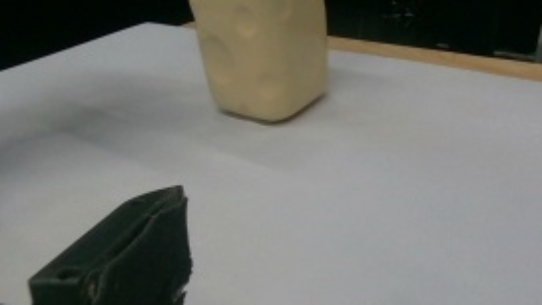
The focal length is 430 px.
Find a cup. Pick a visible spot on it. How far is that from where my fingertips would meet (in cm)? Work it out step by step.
Where the fingertips would meet: at (358, 212), depth ≈ 11.2 cm
Cup: at (258, 12), depth ≈ 29.3 cm
Ahead = object depth − fingertip depth = 29.3 − 11.2 = 18.1 cm
Right of the fingertips ≈ -5.4 cm
Down from the fingertips ≈ -12.4 cm
Straight-line distance = √(ahead² + right² + down²) = √(18.1² + (-5.4)² + (-12.4)²) = 22.6 cm
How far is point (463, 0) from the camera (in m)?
1.684
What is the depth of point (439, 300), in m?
0.197
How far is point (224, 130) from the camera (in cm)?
34.5
